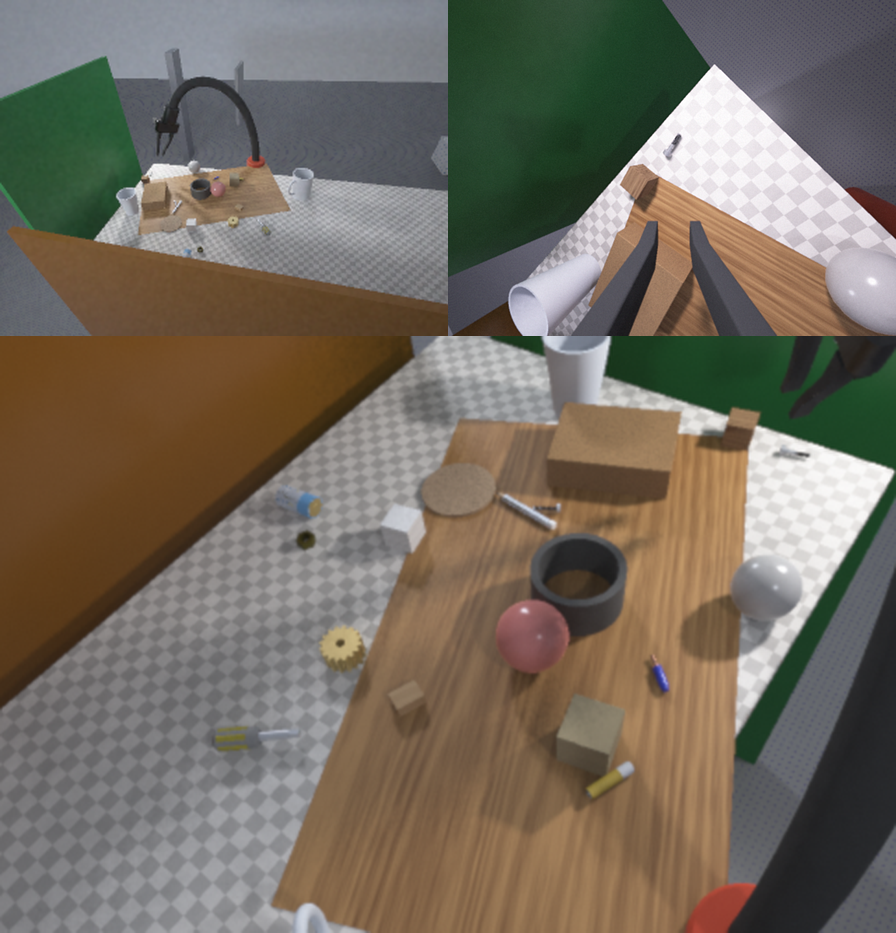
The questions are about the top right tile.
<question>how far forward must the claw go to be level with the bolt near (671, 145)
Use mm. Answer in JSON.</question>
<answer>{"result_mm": 132}</answer>
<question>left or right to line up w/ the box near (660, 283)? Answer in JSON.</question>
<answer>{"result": "left"}</answer>
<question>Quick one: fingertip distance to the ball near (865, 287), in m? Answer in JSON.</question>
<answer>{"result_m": 0.149}</answer>
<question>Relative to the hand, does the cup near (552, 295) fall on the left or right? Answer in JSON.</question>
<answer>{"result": "left"}</answer>
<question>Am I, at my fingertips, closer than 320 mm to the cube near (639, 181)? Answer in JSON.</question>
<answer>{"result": true}</answer>
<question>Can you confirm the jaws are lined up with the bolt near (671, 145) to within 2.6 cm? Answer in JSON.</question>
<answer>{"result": false}</answer>
